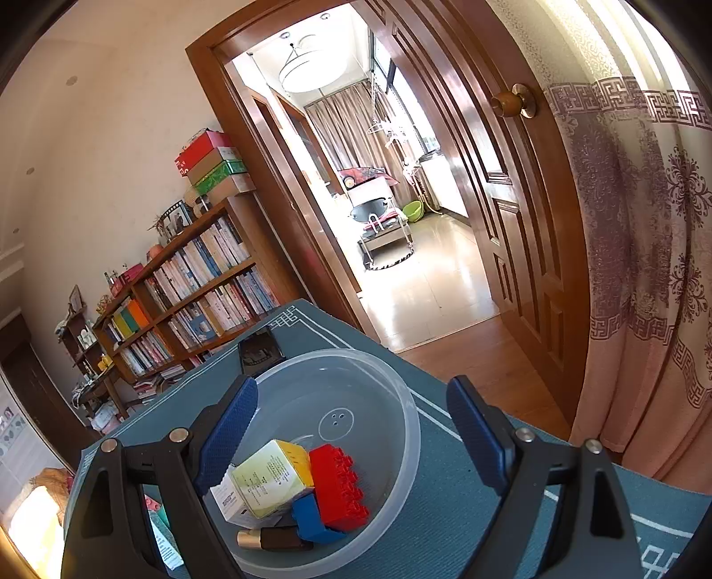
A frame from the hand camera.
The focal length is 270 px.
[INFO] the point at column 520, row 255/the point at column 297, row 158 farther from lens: The point at column 297, row 158.
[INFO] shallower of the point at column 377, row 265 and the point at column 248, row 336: The point at column 248, row 336.
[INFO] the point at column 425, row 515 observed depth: 13.8 centimeters.
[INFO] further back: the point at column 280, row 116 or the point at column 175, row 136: The point at column 280, row 116.
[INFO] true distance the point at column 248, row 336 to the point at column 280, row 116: 240.9 centimeters.
